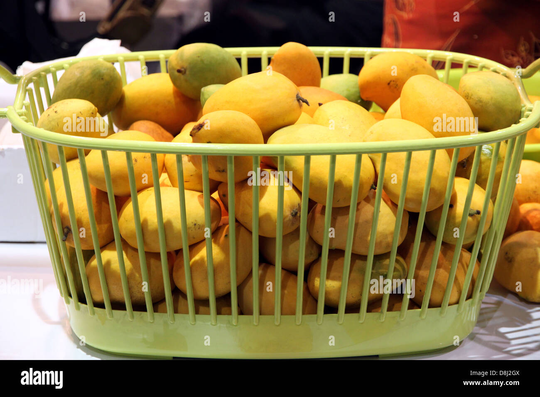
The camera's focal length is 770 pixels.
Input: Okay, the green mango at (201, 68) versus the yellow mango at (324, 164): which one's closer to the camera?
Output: The yellow mango is closer to the camera.
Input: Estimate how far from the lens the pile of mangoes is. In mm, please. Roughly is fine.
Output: Depth: 825 mm.
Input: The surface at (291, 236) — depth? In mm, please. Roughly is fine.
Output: The camera is 791 mm from the surface at (291, 236).
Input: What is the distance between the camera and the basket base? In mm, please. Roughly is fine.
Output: Approximately 810 mm.
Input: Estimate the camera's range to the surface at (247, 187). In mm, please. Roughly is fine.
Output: Around 761 mm.
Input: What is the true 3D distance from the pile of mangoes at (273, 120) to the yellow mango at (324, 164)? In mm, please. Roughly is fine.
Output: I get 101 mm.
